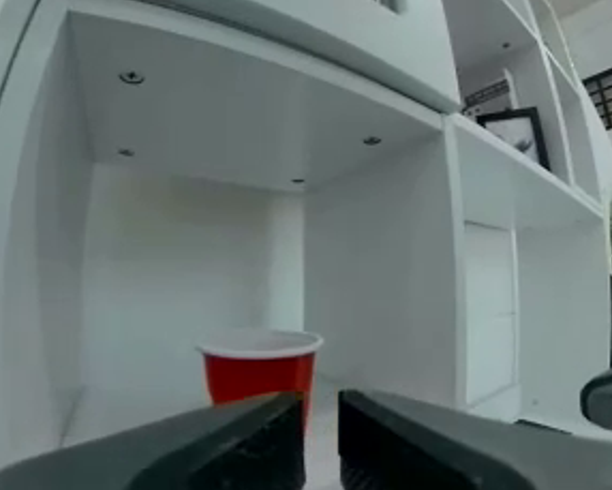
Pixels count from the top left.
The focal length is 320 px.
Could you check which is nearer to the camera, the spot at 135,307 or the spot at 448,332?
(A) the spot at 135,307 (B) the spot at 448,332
B
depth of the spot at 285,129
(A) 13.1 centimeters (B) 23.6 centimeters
B
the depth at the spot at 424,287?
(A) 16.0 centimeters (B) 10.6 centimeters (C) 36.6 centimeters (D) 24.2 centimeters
D
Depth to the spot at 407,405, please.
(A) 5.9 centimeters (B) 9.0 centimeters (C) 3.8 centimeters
B
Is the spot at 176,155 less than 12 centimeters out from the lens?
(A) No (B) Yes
A
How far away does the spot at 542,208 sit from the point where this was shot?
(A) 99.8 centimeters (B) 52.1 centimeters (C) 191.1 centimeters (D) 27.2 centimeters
B
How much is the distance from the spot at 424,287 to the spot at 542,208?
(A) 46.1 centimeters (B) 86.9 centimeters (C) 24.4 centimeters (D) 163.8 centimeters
A
